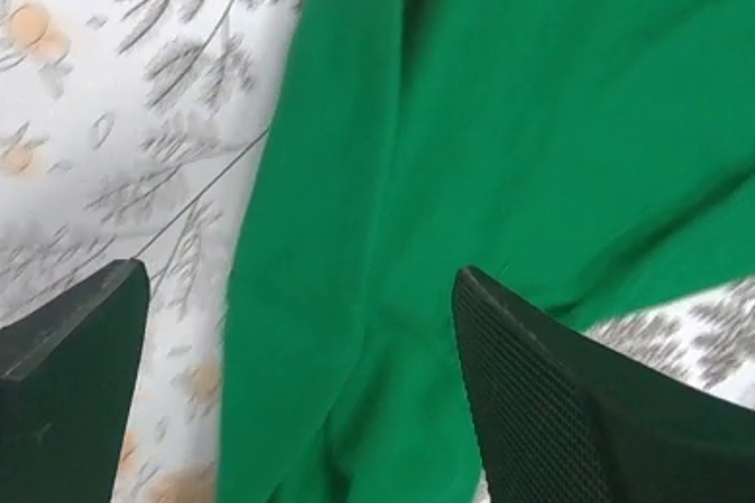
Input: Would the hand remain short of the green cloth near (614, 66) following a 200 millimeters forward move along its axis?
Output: no
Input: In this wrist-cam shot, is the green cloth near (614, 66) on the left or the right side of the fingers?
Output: right
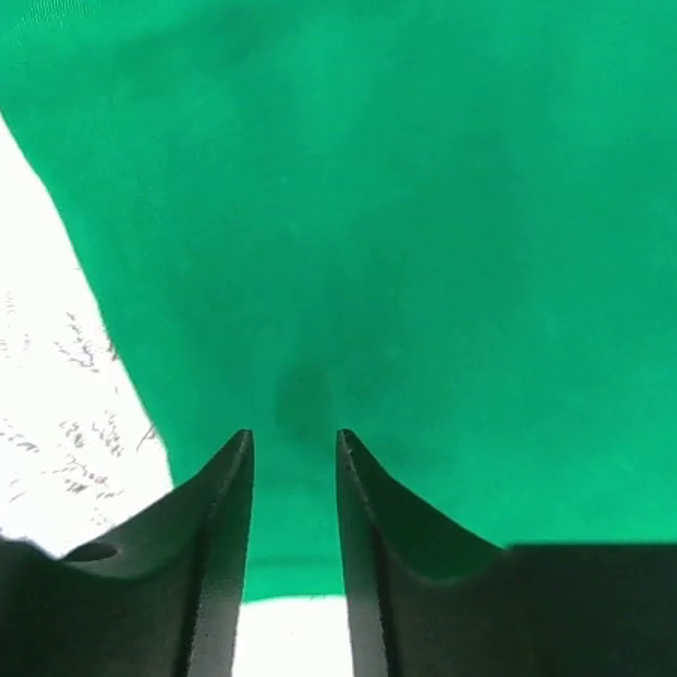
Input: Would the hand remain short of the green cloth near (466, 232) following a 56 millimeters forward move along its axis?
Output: no
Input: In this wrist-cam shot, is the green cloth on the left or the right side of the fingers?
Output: right
